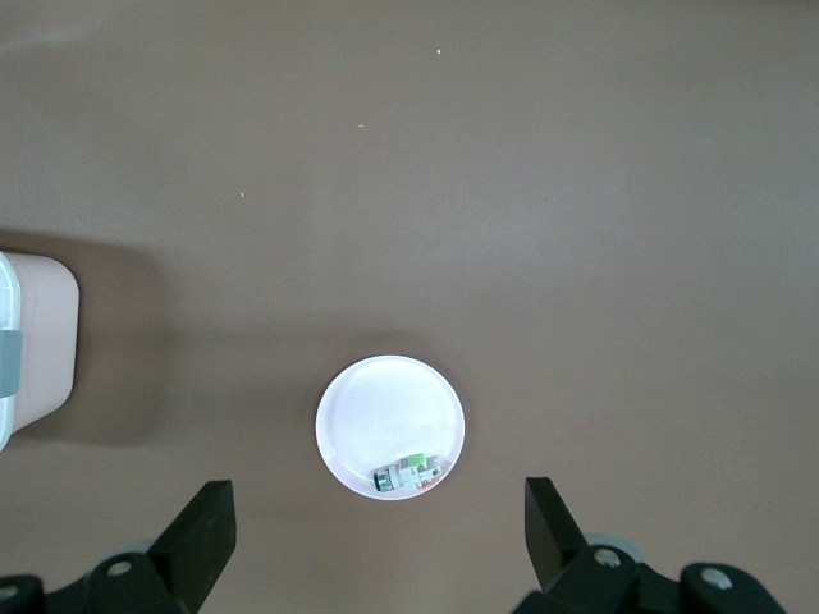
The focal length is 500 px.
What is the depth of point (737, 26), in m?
0.59
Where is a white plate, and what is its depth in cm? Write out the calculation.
Location: (390, 408)
Endpoints: (316, 427), (463, 427)
Size in the image = 463 - 316 = 147 px
Real size ≈ 18.4 cm
Distance from the camera = focal length * real size / size in the image = 500 * 18.4 / 147 = 62.6 cm
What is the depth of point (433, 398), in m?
0.62
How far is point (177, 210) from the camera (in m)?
0.61
